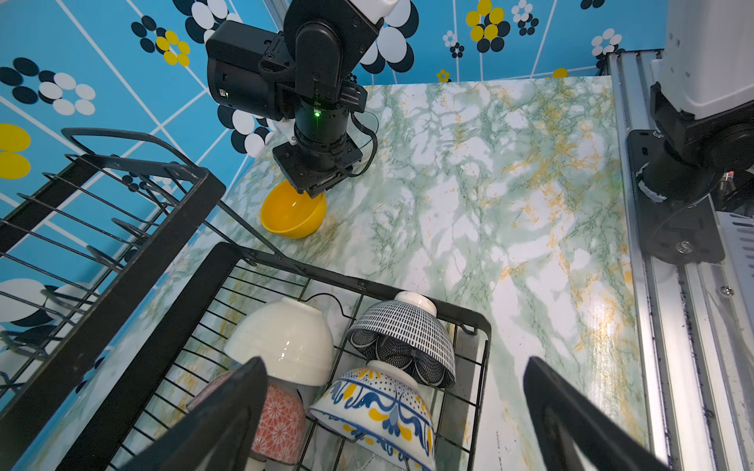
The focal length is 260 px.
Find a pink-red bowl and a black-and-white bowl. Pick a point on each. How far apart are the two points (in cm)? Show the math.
Pink-red bowl: pixel (281, 424), depth ≈ 23.7 cm
Black-and-white bowl: pixel (403, 334), depth ≈ 22.3 cm
Difference in the image plane ≈ 13.6 cm
Depth difference = 23.7 - 22.3 = 1.4 cm
Distance = √(difference in the image plane² + depth difference²) = √(13.6² + 1.4²) = 13.7 cm
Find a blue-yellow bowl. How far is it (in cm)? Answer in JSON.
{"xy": [383, 407], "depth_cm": 20.0}
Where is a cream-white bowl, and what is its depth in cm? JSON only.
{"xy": [285, 342], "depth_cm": 25.2}
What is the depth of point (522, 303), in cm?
32.0
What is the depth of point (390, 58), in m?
0.67
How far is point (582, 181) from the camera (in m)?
0.39
